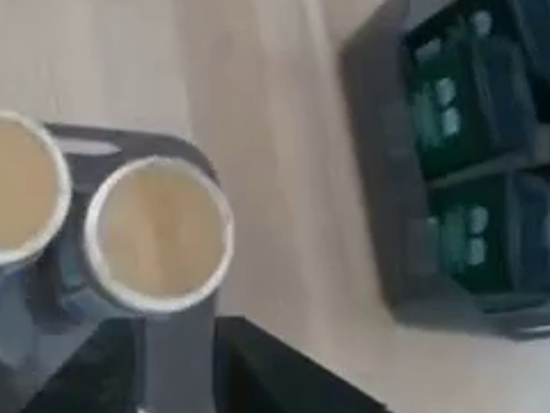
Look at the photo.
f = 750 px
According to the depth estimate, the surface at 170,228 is 28.3 cm from the camera.
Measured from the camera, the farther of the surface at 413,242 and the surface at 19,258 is the surface at 413,242.
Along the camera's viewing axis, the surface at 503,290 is 38.3 cm out.
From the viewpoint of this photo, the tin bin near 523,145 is 39.7 cm away.
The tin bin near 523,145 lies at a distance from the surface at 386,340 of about 13.0 cm.
